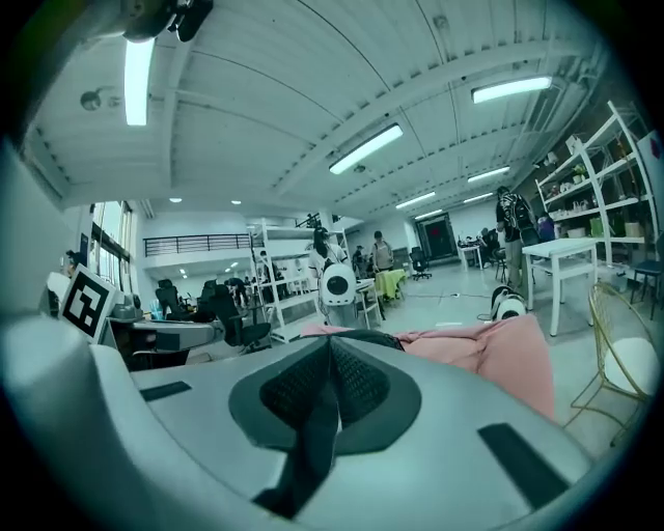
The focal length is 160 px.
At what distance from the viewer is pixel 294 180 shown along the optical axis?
8.327 feet

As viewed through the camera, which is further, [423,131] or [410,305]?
[410,305]

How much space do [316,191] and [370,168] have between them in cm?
128.9

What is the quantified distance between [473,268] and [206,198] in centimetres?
699.2

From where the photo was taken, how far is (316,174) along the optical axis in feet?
9.070

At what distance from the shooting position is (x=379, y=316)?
2239mm

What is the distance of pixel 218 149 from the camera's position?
1.544 metres

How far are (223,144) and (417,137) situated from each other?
9.567ft

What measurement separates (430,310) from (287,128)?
3.299m

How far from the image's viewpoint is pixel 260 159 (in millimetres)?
2000

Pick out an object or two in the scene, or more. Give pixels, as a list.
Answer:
- pink seat [499,353]

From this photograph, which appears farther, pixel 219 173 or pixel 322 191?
pixel 322 191

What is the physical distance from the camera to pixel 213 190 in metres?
2.327

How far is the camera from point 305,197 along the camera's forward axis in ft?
11.716

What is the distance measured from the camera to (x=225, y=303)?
1.913 m

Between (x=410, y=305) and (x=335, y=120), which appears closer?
(x=335, y=120)

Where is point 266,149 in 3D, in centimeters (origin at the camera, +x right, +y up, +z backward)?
(-93.9, 159.6, -184.6)

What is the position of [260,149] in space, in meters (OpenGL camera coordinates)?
(-1.004, 1.583, -1.814)
